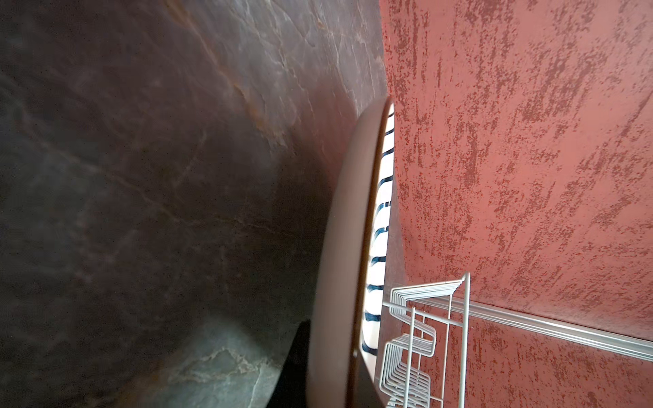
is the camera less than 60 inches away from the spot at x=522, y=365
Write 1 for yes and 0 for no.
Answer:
1
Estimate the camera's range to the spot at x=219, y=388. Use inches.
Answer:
3.9 inches.
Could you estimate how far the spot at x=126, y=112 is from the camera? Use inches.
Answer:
2.5 inches.
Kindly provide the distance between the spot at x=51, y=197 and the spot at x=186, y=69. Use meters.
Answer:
0.050 meters.
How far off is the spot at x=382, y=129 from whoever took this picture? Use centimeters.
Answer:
9.0 centimeters.
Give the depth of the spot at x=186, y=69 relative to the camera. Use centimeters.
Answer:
7.6 centimeters.
